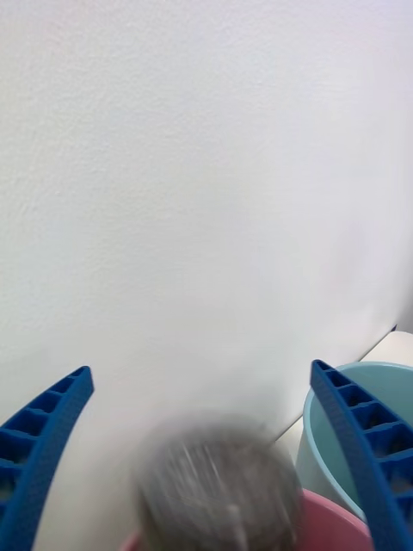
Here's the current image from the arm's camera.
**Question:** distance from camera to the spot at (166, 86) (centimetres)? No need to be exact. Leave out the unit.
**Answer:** 19

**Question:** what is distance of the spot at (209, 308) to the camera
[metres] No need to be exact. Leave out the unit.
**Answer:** 0.29

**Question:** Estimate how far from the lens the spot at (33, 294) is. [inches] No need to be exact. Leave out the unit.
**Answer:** 7

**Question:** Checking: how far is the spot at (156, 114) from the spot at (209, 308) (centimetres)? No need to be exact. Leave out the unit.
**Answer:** 15

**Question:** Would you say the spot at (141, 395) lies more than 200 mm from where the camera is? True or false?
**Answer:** true

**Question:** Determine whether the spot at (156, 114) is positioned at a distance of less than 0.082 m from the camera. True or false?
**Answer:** false

